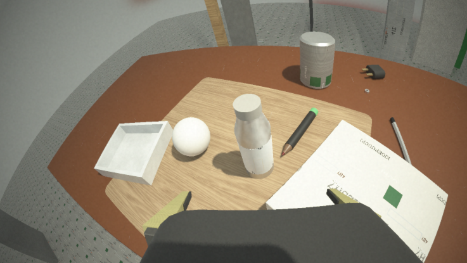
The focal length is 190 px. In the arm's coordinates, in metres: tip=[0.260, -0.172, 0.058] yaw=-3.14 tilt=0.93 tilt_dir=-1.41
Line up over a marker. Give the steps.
Marker: pixel (300, 130)
Going straight down, the gripper lands at: (269, 232)
Offset right in the image ~ 0.065 m
Offset up in the image ~ 0.155 m
Image right, in the arm's axes = (cos(yaw), sin(yaw)) = (cos(-3.14), sin(-3.14)) = (-1.000, -0.002)
Image up, in the arm's axes = (-sin(yaw), cos(yaw)) = (0.002, -1.000)
Move = offset right * image right + offset up * image up = 0.065 * (-1.000, -0.002) + 0.155 * (0.002, -1.000) = (-0.065, -0.155) m
Target = tip + move = (0.260, -0.172) + (-0.065, -0.155) = (0.195, -0.327) m
Distance to move = sqrt((-0.065)**2 + (-0.155)**2) = 0.168 m
Already lined up (within 0.02 m)? 0.168 >= 0.02, so no
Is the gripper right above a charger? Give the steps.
Charger: pixel (374, 71)
Going straight down, the gripper lands at: (269, 232)
Offset right in the image ~ 0.296 m
Offset up in the image ~ 0.305 m
Image right, in the arm's axes = (cos(yaw), sin(yaw)) = (cos(-3.14), sin(-3.14)) = (-1.000, -0.002)
Image up, in the arm's axes = (-sin(yaw), cos(yaw)) = (0.002, -1.000)
Move = offset right * image right + offset up * image up = 0.296 * (-1.000, -0.002) + 0.305 * (0.002, -1.000) = (-0.295, -0.306) m
Target = tip + move = (0.260, -0.172) + (-0.295, -0.306) = (-0.035, -0.478) m
Distance to move = sqrt((-0.295)**2 + (-0.306)**2) = 0.425 m
Lined up (within 0.02 m)? 0.425 >= 0.02, so no
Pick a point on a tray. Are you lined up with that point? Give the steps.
Tray: pixel (135, 151)
Going straight down, the gripper lands at: (269, 232)
Offset right in the image ~ -0.268 m
Offset up in the image ~ 0.164 m
Image right, in the arm's axes = (cos(yaw), sin(yaw)) = (cos(-3.14), sin(-3.14)) = (-1.000, -0.002)
Image up, in the arm's axes = (-sin(yaw), cos(yaw)) = (0.002, -1.000)
Move = offset right * image right + offset up * image up = -0.268 * (-1.000, -0.002) + 0.164 * (0.002, -1.000) = (0.268, -0.163) m
Target = tip + move = (0.260, -0.172) + (0.268, -0.163) = (0.528, -0.335) m
Distance to move = sqrt(0.268**2 + (-0.163)**2) = 0.314 m
Lined up (within 0.02 m)? 0.314 >= 0.02, so no
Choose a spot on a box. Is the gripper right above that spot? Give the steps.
Box: pixel (368, 185)
Going straight down, the gripper lands at: (269, 232)
Offset right in the image ~ 0.141 m
Offset up in the image ~ 0.035 m
Image right, in the arm's axes = (cos(yaw), sin(yaw)) = (cos(-3.14), sin(-3.14)) = (-1.000, -0.002)
Image up, in the arm's axes = (-sin(yaw), cos(yaw)) = (0.002, -1.000)
Move = offset right * image right + offset up * image up = 0.141 * (-1.000, -0.002) + 0.035 * (0.002, -1.000) = (-0.141, -0.035) m
Target = tip + move = (0.260, -0.172) + (-0.141, -0.035) = (0.119, -0.207) m
Distance to move = sqrt((-0.141)**2 + (-0.035)**2) = 0.145 m
Lined up (within 0.02 m)? 0.145 >= 0.02, so no
